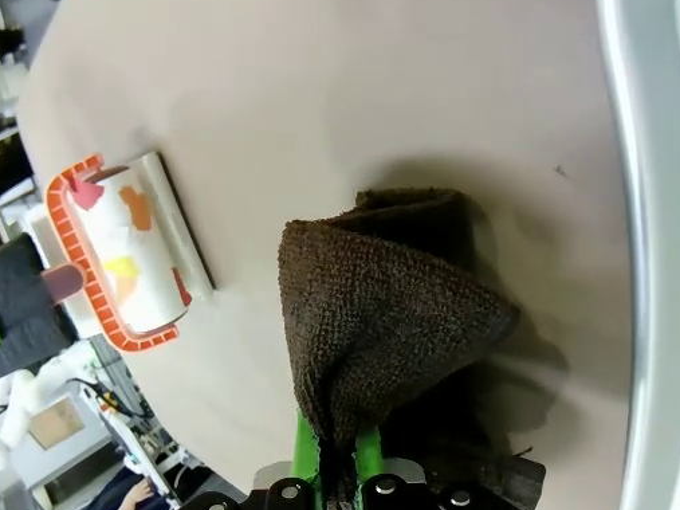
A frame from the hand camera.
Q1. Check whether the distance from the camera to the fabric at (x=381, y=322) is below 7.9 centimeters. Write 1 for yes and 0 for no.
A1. 0

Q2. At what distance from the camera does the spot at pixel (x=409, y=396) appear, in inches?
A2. 4.9 inches

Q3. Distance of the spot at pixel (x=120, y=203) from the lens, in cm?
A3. 28.3 centimeters

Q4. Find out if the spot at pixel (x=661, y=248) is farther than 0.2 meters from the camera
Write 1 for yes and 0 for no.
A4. 0

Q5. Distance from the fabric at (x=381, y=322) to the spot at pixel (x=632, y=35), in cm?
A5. 9.1 centimeters

